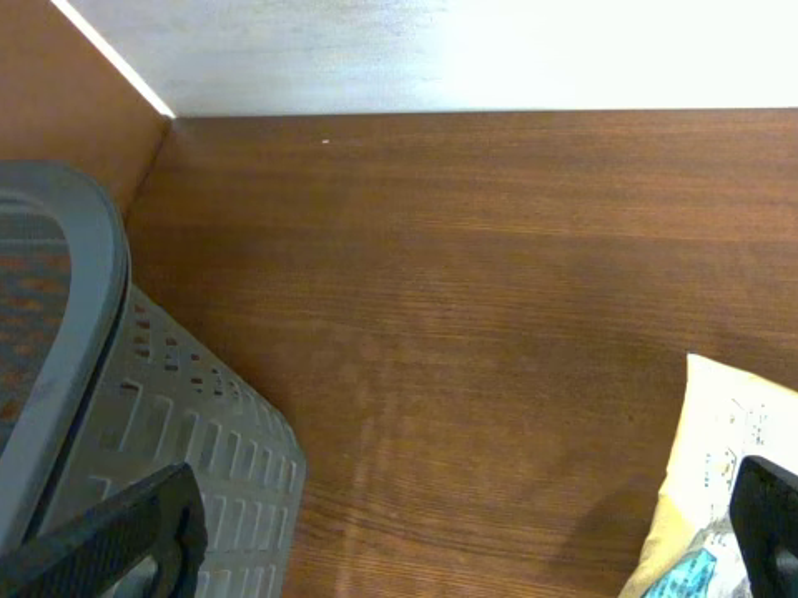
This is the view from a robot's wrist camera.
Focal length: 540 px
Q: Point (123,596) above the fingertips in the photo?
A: No.
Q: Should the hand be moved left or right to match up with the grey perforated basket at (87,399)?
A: left
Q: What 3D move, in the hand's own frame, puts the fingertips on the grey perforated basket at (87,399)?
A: 0.126 meters to the left, then 0.034 meters down, then 0.072 meters forward.
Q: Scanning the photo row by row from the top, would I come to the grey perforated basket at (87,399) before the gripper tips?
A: Yes.
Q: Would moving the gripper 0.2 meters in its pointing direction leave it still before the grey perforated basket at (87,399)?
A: No.
